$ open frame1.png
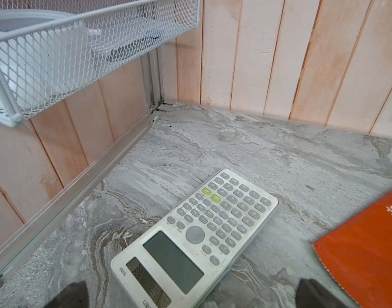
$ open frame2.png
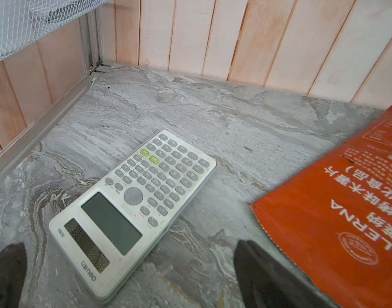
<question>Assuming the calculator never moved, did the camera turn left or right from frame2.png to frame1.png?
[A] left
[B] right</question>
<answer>[A]</answer>
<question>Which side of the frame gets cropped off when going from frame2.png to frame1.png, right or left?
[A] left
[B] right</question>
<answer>[B]</answer>
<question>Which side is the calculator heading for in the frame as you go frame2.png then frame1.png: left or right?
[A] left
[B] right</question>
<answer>[B]</answer>
